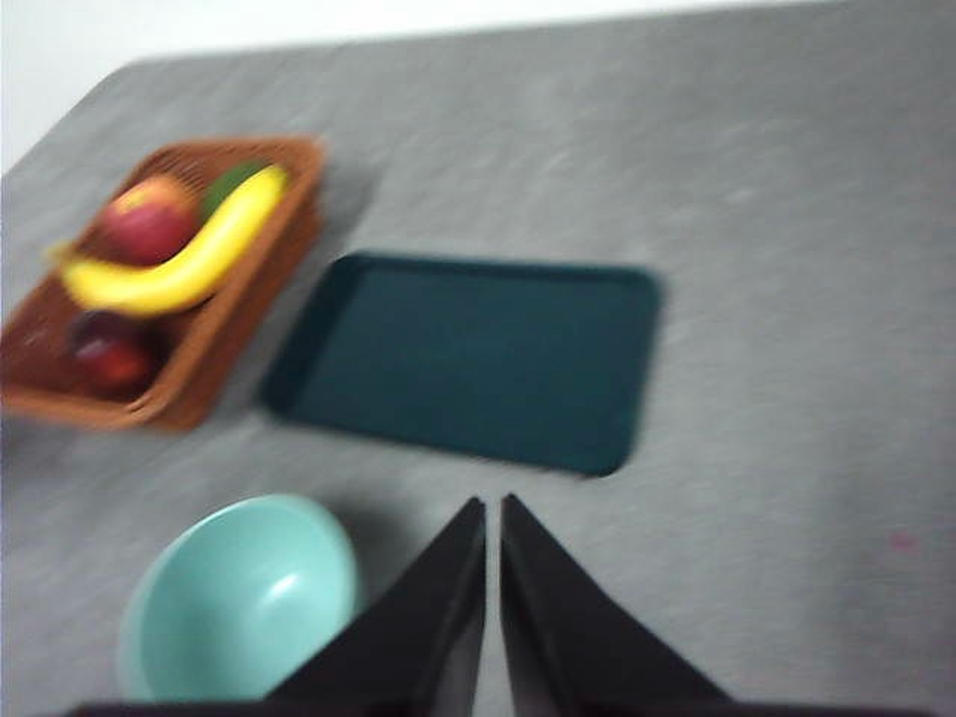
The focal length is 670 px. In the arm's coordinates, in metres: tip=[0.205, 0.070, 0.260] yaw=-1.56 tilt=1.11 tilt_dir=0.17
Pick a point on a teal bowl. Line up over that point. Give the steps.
Teal bowl: pixel (254, 589)
Going straight down, the gripper lands: below the image
Gap right in the image ~ -0.209 m
Gap up in the image ~ 0.095 m
Image right, in the arm's axes = (cos(yaw), sin(yaw)) = (cos(-1.56), sin(-1.56)) = (0.011, -1.000)
Image up, in the arm's axes = (-sin(yaw), cos(yaw)) = (1.000, 0.011)
Move = gap right * image right + gap up * image up = -0.209 * (0.011, -1.000) + 0.095 * (1.000, 0.011) = (0.093, 0.210) m
Goal = tip + move = (0.205, 0.070) + (0.093, 0.210) = (0.298, 0.280) m
Length of the move = sqrt(0.093**2 + 0.210**2) = 0.230 m
Already lined up (within 0.02 m)? 0.230 >= 0.02, so no
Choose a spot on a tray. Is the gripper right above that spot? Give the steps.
Tray: pixel (513, 362)
Going straight down, the gripper lands: below the image
Gap right in the image ~ -0.052 m
Gap up in the image ~ 0.233 m
Image right, in the arm's axes = (cos(yaw), sin(yaw)) = (cos(-1.56), sin(-1.56)) = (0.011, -1.000)
Image up, in the arm's axes = (-sin(yaw), cos(yaw)) = (1.000, 0.011)
Move = gap right * image right + gap up * image up = -0.052 * (0.011, -1.000) + 0.233 * (1.000, 0.011) = (0.232, 0.055) m
Goal = tip + move = (0.205, 0.070) + (0.232, 0.055) = (0.437, 0.125) m
Length of the move = sqrt(0.232**2 + 0.055**2) = 0.238 m
Lined up (within 0.02 m)? 0.238 >= 0.02, so no
